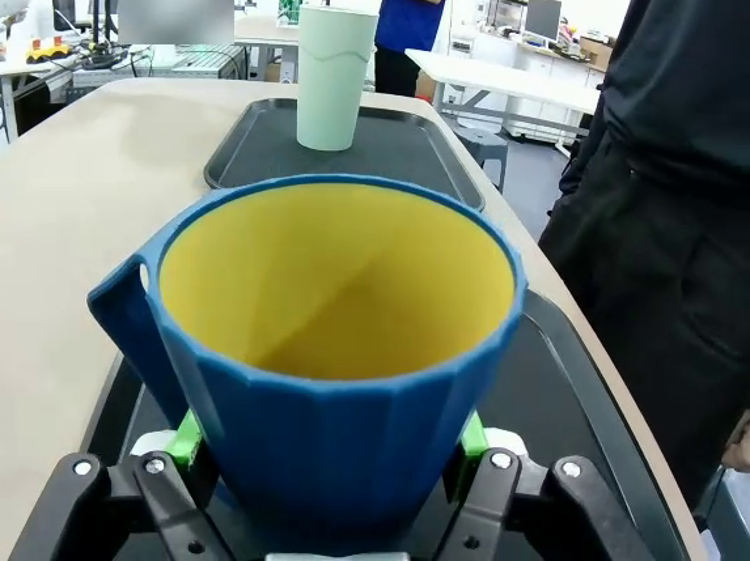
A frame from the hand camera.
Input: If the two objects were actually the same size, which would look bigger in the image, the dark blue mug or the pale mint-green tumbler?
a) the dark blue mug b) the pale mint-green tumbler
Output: a)
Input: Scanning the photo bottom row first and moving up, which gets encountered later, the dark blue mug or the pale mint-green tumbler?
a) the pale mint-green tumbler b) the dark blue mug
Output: a)
